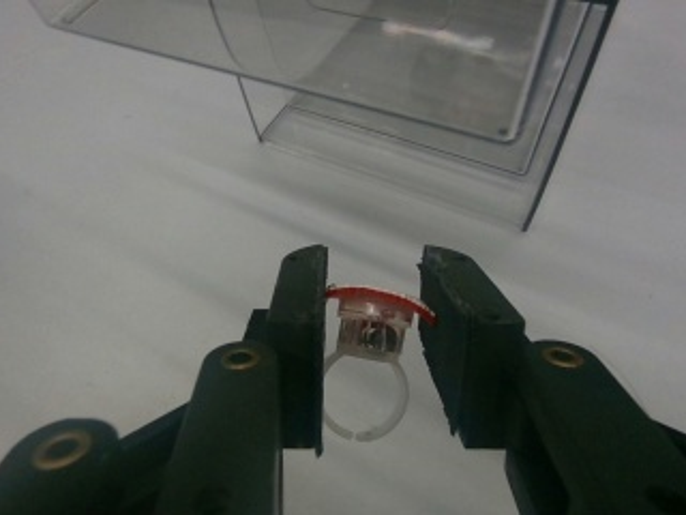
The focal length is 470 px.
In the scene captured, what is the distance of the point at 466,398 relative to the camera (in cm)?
7.6

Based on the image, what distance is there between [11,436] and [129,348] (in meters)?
0.056

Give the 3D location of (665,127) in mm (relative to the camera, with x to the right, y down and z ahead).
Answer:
(170, -68, 247)

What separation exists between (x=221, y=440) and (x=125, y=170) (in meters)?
0.254

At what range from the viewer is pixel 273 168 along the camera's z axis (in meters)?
0.259

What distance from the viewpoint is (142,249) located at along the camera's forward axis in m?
0.237

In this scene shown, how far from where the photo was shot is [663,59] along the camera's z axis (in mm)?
276

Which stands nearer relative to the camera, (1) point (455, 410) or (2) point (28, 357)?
(1) point (455, 410)

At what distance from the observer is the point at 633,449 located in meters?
0.052

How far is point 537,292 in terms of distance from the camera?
0.203m

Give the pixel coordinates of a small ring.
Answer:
[367,380]

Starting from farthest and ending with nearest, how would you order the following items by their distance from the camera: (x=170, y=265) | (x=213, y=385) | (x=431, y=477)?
1. (x=170, y=265)
2. (x=431, y=477)
3. (x=213, y=385)

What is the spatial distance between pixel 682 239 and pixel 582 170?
5.5 centimetres

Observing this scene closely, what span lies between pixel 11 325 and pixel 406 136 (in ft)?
0.727

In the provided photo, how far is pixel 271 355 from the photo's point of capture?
0.228 feet

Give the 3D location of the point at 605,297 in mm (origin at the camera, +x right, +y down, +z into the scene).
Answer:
(111, 17, 199)

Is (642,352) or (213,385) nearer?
(213,385)

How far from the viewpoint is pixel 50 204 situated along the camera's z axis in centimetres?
26.0
